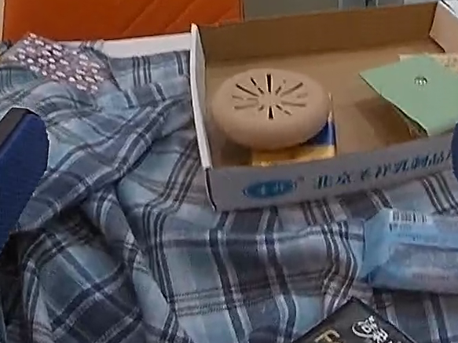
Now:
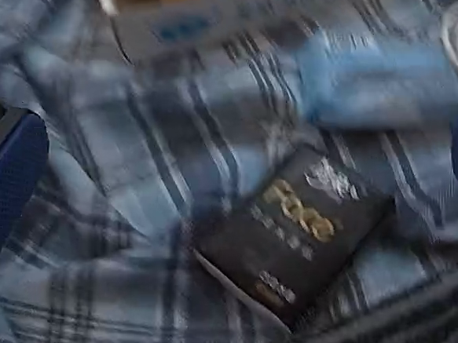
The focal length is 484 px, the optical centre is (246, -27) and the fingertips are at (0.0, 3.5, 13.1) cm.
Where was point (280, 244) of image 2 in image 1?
out of view
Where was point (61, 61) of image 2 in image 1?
[154, 197]
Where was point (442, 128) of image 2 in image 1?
out of view
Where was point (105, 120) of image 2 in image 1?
[187, 255]
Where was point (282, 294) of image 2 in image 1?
out of view
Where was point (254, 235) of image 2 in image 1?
out of view
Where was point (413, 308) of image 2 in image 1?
out of view
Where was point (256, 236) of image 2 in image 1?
out of view
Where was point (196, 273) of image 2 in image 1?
out of view
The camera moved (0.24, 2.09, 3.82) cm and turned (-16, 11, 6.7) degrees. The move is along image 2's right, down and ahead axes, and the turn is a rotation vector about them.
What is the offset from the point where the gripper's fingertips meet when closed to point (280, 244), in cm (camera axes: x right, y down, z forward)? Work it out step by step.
Same point in image 1: out of view, so can't triangulate
Depth ≈ 14.9 cm
Right of the camera ≈ 1.2 cm
Down from the camera ≈ 9.4 cm
From the fingertips = (right, down, depth) − fingertips = (1.2, 9.4, 14.9) − (0.0, 3.5, 13.1) = (1.2, 5.9, 1.8) cm
Is that point where the fingertips would close? no
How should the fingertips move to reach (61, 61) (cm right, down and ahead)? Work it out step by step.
Same point in image 1: (154, 197)
Lens distortion: too large to triangulate
Depth ≈ 25.6 cm
Right of the camera ≈ -10.4 cm
Down from the camera ≈ 5.0 cm
From the fingertips = (right, down, depth) − fingertips = (-10.4, 5.0, 25.6) − (0.0, 3.5, 13.1) = (-10.4, 1.5, 12.5) cm
Is that point where the fingertips would close? no
